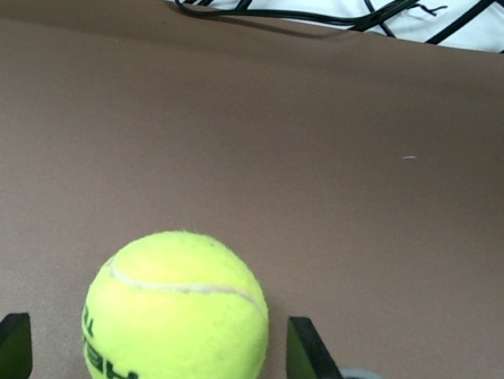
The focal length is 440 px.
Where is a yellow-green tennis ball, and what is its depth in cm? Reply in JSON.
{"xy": [177, 313], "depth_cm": 13.2}
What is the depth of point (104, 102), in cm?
25.3
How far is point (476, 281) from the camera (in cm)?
19.3
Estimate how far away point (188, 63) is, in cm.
26.4
